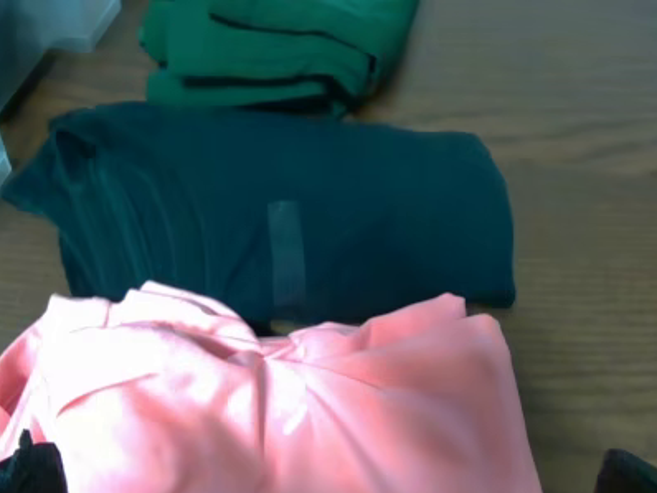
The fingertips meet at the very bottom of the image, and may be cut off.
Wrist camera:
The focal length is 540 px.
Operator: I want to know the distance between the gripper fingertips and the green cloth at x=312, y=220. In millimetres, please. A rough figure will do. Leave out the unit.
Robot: 143
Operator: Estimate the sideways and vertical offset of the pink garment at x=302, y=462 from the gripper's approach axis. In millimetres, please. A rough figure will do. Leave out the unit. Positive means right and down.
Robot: [-8, 40]
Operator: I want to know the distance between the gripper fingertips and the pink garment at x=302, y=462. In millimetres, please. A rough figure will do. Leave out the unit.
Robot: 66
